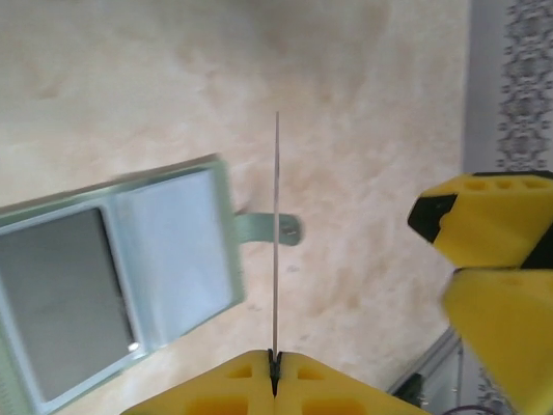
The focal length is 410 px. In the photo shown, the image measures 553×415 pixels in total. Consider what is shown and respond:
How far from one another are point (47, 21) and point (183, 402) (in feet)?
0.63

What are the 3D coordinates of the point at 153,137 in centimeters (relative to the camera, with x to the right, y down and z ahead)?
(-7.1, -4.0, 23.6)

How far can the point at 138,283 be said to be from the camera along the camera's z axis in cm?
22.7

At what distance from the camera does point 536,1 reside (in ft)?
2.06

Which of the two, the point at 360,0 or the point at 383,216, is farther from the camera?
the point at 383,216

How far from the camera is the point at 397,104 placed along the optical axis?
0.47 metres

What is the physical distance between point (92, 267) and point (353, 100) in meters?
0.29

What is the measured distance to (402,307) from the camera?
0.53m

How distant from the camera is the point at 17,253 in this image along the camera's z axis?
7.11 inches

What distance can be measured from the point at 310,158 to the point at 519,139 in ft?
1.56

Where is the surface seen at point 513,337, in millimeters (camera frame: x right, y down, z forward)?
(62, 34, 106)

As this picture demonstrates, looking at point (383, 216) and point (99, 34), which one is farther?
point (383, 216)

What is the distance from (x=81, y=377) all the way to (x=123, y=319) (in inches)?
1.39

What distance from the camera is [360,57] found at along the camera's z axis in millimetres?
400

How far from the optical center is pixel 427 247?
580 millimetres

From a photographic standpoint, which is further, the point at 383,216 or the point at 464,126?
the point at 464,126

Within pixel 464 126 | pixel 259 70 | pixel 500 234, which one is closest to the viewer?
pixel 500 234

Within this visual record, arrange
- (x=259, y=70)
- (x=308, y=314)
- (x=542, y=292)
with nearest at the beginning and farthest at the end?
1. (x=542, y=292)
2. (x=259, y=70)
3. (x=308, y=314)

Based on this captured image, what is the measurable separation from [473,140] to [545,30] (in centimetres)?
18.4

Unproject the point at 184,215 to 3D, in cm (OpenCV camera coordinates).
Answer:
(-5.6, 0.5, 24.9)

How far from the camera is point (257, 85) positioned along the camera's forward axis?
0.30m

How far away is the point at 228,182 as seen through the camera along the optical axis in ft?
0.92

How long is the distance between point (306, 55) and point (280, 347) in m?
0.24
